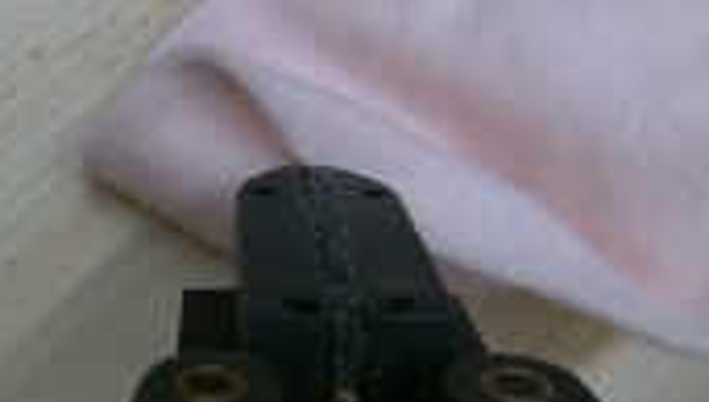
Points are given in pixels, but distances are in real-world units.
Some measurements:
Straight-line distance, point (x=22, y=312) to point (x=449, y=171): 5.5cm.
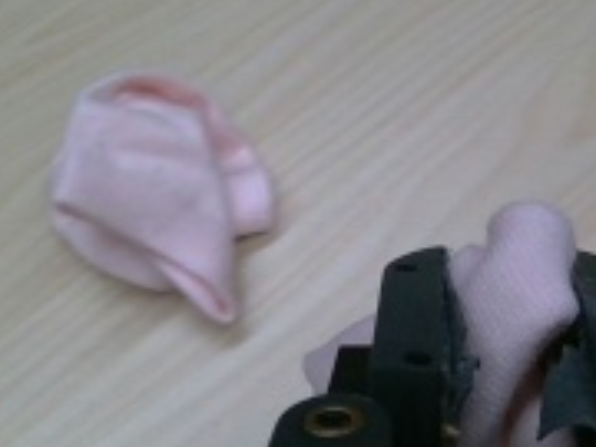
Straight-line distance, point (x=163, y=398) to point (x=213, y=8): 18.1cm.
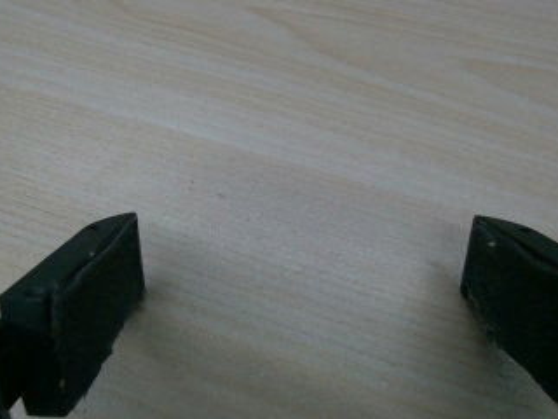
Straight-line distance, point (x=239, y=161) to point (x=185, y=178): 1.8cm.
